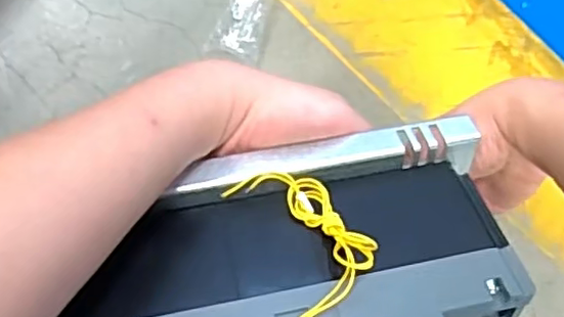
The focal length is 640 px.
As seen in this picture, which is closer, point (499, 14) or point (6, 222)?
point (6, 222)

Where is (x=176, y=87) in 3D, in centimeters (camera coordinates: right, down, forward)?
(-5.6, -3.7, 33.8)

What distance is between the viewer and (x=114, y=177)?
0.959ft

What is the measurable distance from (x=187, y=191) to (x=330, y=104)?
0.097 m

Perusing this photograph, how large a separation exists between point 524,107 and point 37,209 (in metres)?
0.296

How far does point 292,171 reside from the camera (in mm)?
368

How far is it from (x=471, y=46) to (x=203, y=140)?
1.146 feet

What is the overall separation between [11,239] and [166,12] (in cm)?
36.5

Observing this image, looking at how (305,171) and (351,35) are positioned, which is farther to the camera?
(351,35)

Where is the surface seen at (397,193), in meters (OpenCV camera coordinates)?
(0.070, 0.022, 0.388)

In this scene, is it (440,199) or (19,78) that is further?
(19,78)

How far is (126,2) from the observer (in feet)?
1.842

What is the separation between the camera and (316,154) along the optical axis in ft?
1.233

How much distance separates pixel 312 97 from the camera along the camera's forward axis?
14.64 inches

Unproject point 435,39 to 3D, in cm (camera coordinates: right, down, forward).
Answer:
(14.3, -11.1, 60.5)

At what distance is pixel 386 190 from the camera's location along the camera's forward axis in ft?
1.280

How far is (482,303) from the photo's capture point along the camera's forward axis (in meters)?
0.333

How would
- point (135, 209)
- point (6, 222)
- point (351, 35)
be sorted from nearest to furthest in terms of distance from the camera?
1. point (6, 222)
2. point (135, 209)
3. point (351, 35)

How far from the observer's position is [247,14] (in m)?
0.576

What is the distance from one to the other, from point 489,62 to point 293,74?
190mm

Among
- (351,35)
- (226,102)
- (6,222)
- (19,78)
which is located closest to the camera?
(6,222)

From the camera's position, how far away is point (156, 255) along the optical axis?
1.144 ft

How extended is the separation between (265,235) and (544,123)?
0.179 meters
